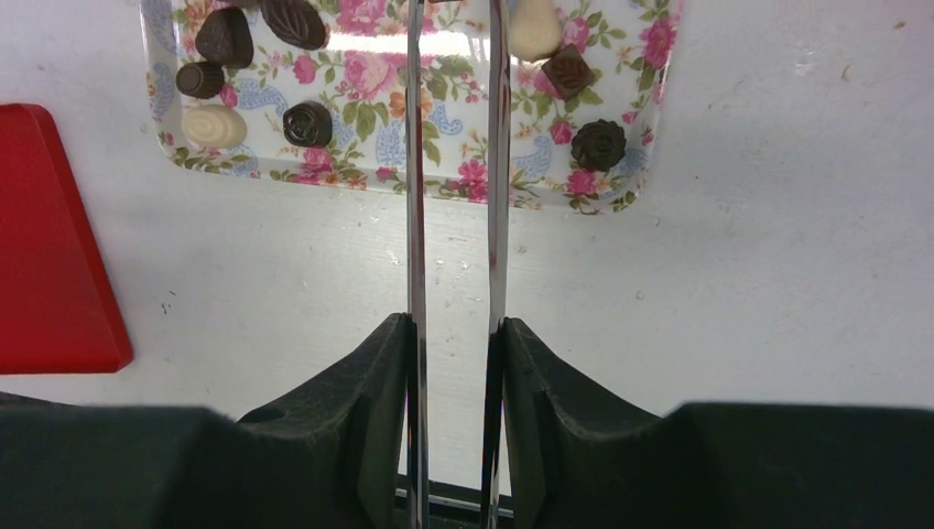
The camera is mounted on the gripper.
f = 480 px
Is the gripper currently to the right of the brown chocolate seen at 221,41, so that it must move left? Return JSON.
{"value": true}
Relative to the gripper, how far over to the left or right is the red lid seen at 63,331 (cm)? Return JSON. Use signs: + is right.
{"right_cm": -31.6}
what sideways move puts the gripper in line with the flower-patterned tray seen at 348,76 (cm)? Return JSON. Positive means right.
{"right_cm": -6.4}
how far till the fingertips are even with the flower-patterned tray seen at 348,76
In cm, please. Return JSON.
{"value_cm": 18.1}
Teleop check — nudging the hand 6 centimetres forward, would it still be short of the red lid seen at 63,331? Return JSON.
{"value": true}
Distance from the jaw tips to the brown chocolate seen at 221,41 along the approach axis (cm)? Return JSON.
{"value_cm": 18.6}
